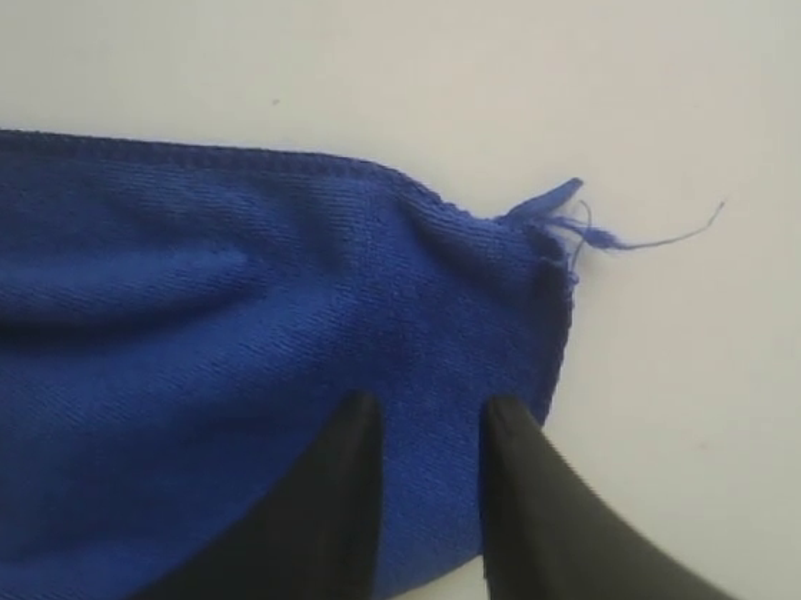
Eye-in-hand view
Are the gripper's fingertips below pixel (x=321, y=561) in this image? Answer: no
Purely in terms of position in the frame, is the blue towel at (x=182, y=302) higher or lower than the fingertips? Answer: higher
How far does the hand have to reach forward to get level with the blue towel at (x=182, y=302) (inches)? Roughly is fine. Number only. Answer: 3
